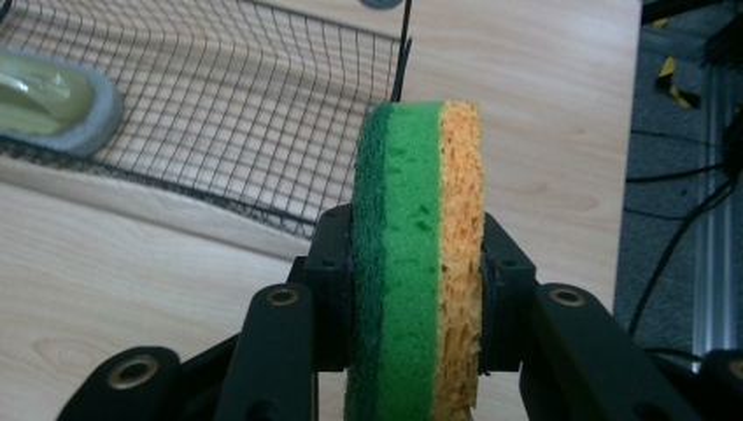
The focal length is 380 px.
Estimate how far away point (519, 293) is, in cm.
7.6
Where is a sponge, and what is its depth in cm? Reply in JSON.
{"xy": [416, 232], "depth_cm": 7.4}
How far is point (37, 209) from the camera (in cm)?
29.5
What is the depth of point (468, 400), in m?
0.074
